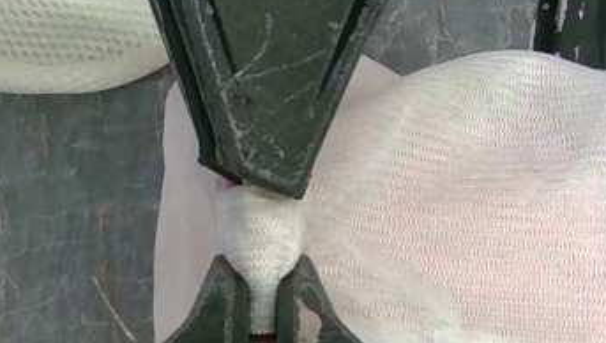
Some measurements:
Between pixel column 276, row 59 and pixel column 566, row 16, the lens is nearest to pixel column 276, row 59.
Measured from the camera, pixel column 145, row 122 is 34 cm away.
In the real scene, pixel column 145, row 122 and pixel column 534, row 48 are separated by 17 cm, point to point.
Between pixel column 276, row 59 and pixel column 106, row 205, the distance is 23 cm.
